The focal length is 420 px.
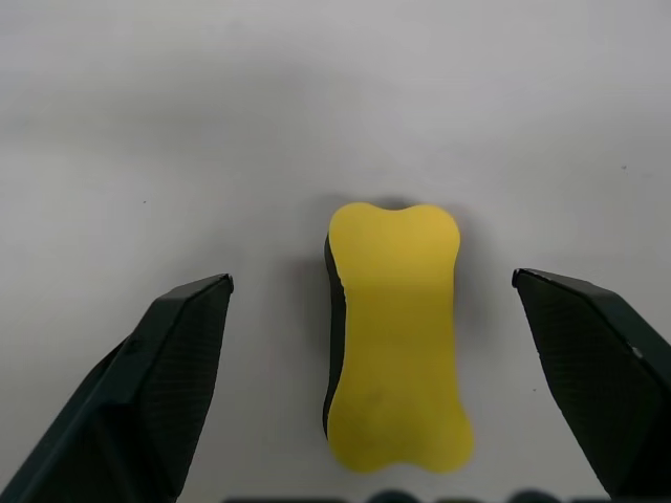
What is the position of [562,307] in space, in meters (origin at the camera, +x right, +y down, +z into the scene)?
(0.047, 0.011, 0.083)

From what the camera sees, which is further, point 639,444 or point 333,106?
point 333,106

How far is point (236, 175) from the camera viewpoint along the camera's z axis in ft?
0.446

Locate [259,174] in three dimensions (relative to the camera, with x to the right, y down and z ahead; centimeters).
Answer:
(-2.3, -2.5, 13.7)

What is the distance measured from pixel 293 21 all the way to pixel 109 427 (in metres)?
0.140

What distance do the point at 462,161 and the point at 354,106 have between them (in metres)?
0.042

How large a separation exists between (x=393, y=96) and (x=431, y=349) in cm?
8.8

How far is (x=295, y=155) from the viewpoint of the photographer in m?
0.139

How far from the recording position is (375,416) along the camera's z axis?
102mm

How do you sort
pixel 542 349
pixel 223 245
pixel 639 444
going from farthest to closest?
pixel 223 245
pixel 542 349
pixel 639 444

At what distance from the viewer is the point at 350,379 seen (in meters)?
0.103

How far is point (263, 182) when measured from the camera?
0.447ft

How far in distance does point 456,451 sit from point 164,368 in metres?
0.075

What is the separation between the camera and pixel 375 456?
0.100m

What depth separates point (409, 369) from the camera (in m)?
0.105

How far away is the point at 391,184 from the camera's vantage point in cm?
13.9

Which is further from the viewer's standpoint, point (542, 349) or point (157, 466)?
point (542, 349)

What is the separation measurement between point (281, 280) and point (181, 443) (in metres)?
0.063

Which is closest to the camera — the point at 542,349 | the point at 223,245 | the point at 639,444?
the point at 639,444

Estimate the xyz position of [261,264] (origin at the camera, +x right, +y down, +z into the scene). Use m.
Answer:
(-0.021, 0.004, 0.130)

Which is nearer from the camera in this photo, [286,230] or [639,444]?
[639,444]

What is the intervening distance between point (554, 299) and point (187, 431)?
0.077m

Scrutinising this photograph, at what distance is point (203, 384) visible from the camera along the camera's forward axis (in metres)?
0.083
